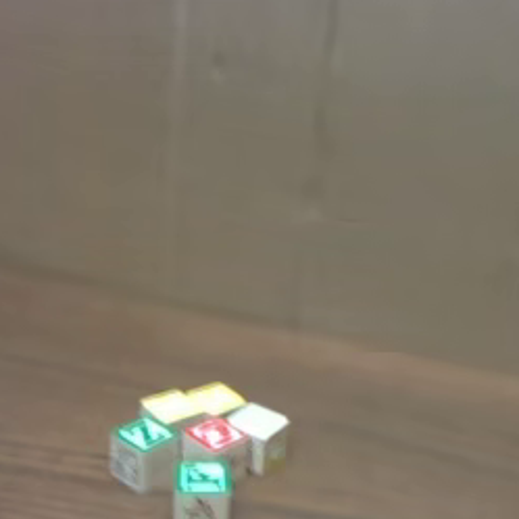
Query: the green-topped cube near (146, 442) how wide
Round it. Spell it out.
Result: four centimetres
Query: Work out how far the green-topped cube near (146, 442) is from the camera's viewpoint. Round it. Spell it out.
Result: forty-one centimetres
